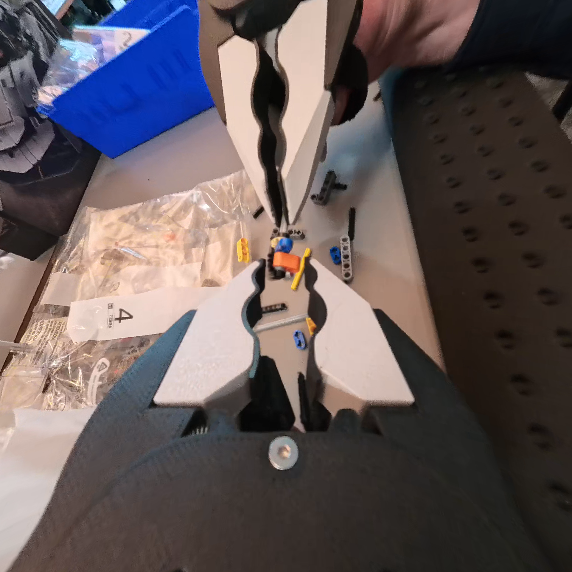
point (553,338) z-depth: 12.0 cm
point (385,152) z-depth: 22.5 cm
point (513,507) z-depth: 10.6 cm
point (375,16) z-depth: 14.4 cm
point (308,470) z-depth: 4.7 cm
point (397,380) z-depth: 6.8 cm
